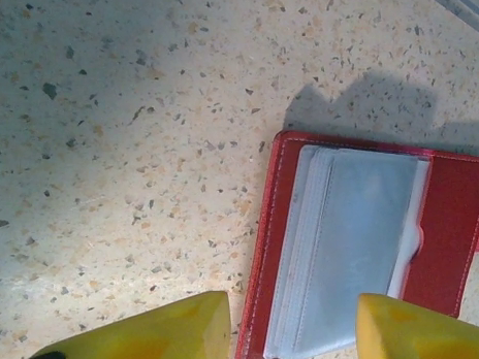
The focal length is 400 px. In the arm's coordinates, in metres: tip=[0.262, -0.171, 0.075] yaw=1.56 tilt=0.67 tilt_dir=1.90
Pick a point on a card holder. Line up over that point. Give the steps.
Card holder: at (452, 230)
Going straight down, the gripper lands at: (184, 223)
Gap right in the picture ≈ 0.155 m
Gap up in the picture ≈ -0.039 m
Picture right, in the arm's axes = (cos(yaw), sin(yaw)) = (cos(1.56), sin(1.56)) = (0.011, 1.000)
Picture up, in the arm's axes = (-sin(yaw), cos(yaw)) = (-1.000, 0.011)
Move = gap right × picture right + gap up × picture up = 0.155 × (0.011, 1.000) + (-0.039) × (-1.000, 0.011) = (0.041, 0.155) m
Target = tip + move = (0.262, -0.171) + (0.041, 0.155) = (0.303, -0.016) m
Length of the move = √(0.041² + 0.155²) = 0.160 m
Already lined up (within 0.02 m)? 0.160 ≥ 0.02, so no
